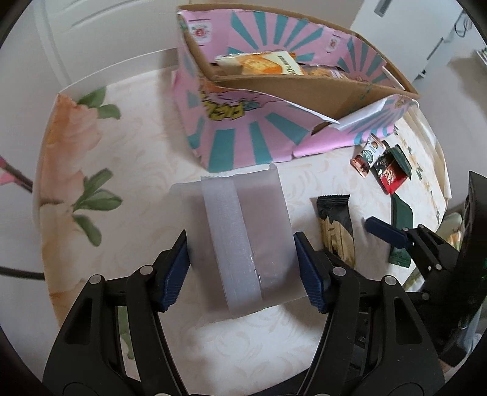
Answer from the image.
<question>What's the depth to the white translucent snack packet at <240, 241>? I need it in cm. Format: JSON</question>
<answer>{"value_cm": 9.6}</answer>
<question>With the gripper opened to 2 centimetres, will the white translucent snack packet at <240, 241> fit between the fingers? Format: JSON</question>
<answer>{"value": false}</answer>
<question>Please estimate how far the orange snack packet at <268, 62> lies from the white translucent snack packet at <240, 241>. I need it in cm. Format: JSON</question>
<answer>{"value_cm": 17.7}</answer>
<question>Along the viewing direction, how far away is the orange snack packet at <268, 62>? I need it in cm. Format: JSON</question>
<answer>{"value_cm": 16.7}</answer>
